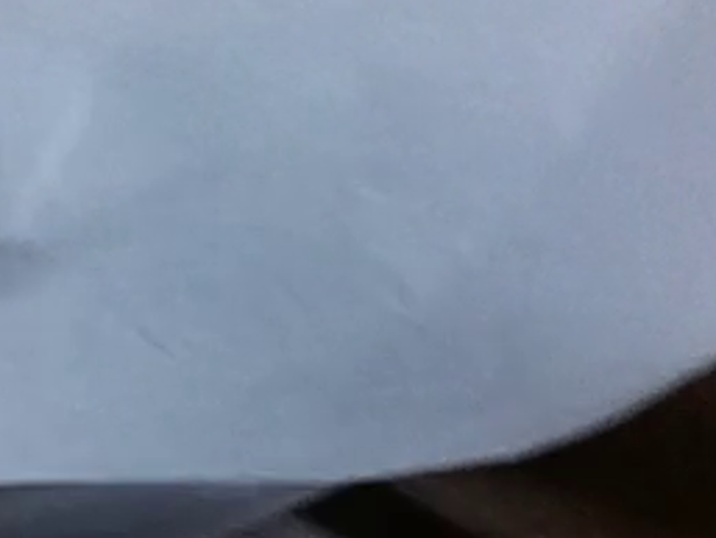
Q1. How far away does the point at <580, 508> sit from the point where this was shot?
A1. 14.4 cm

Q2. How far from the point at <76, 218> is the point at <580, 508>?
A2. 9.0 cm

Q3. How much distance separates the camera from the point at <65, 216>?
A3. 13.9 cm

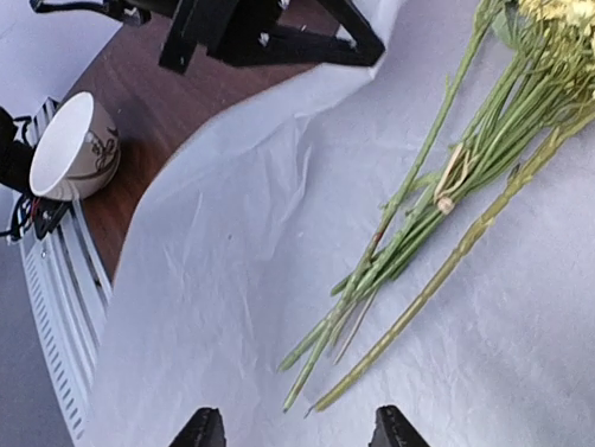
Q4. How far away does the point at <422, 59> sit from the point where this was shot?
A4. 25.9 cm

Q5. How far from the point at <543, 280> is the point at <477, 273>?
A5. 3.7 cm

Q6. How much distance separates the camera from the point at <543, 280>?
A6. 18.1 cm

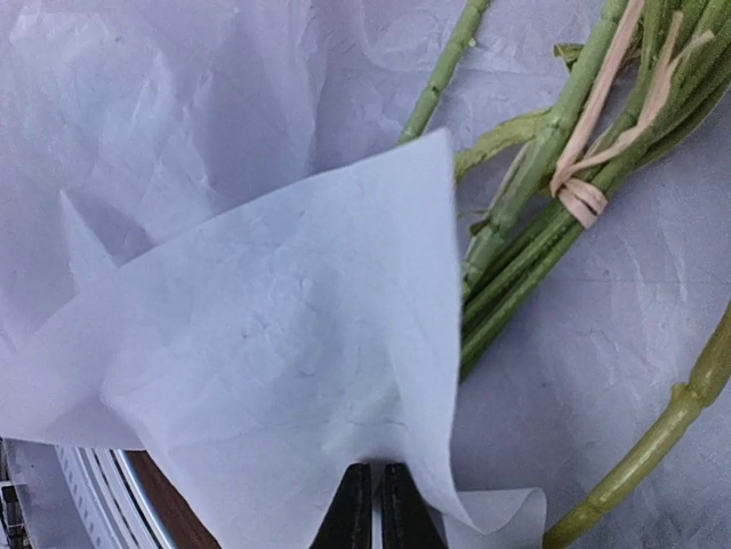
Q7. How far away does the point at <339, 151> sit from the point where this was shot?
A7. 11.3 cm

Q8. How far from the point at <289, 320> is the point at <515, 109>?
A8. 8.3 cm

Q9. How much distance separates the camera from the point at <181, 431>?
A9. 11.0 cm

